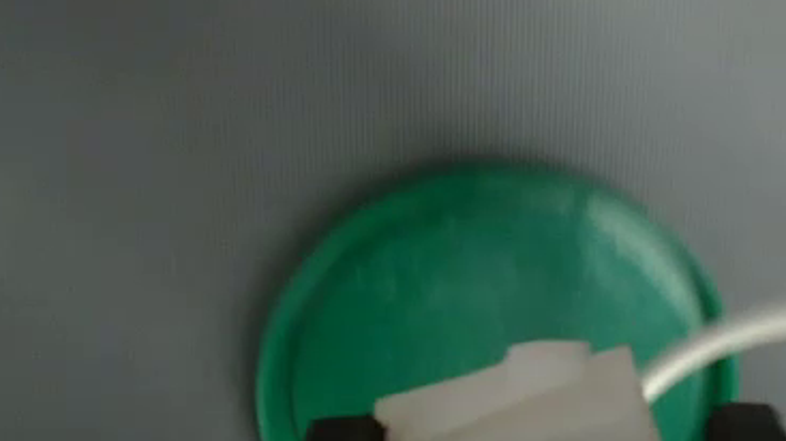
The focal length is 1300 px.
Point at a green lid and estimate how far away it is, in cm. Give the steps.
Pixel: (480, 260)
Opposite edges: (259, 359), (660, 228)
Size in pixels = sqrt((660 - 259)^2 + (359 - 228)^2) = 422 px
True size ≈ 7.5 cm
Distance = focal length * true size / size in pixels = 1300 * 7.5 / 422 = 23.1 cm
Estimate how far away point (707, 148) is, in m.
0.225
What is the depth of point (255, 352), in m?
0.235
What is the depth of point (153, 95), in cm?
21.8
